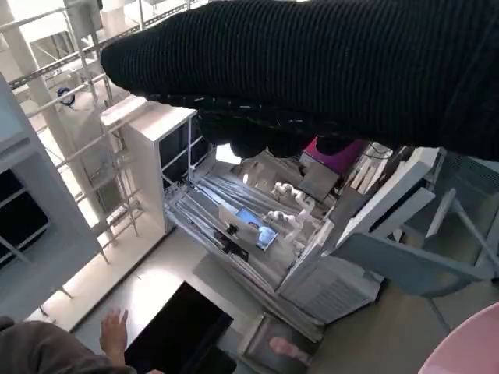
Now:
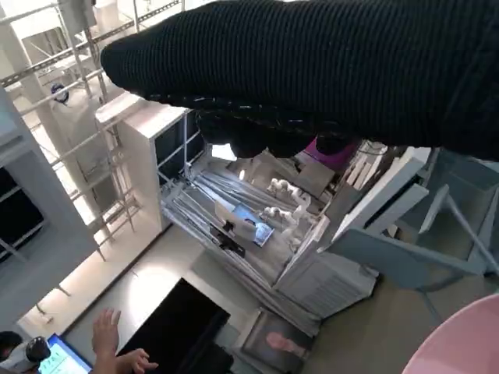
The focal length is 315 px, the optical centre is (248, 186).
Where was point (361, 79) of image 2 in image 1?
on the gripper
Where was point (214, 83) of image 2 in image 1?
on the gripper
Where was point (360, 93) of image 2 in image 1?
on the gripper
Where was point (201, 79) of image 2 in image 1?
on the gripper
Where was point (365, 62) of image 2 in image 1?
on the gripper
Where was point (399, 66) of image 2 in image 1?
on the gripper
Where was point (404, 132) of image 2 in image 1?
on the gripper
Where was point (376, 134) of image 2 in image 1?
on the gripper
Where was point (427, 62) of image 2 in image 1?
on the gripper
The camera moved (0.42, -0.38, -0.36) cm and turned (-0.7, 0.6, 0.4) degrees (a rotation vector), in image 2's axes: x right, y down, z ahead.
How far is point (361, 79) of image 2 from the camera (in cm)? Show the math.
Same point in image 1: it moves with the camera, so can't triangulate
Depth ≈ 5.7 cm
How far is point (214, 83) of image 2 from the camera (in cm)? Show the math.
Same point in image 1: it moves with the camera, so can't triangulate
Depth ≈ 6.8 cm
